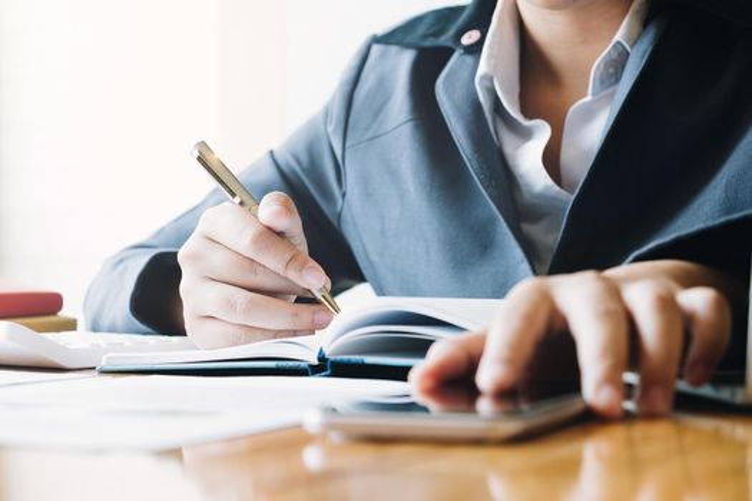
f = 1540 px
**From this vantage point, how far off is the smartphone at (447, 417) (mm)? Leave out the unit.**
762

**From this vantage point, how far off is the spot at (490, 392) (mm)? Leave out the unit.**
787

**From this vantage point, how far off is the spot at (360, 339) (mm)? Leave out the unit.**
1000

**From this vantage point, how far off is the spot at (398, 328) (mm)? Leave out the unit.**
974

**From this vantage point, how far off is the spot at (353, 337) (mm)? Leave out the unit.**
988

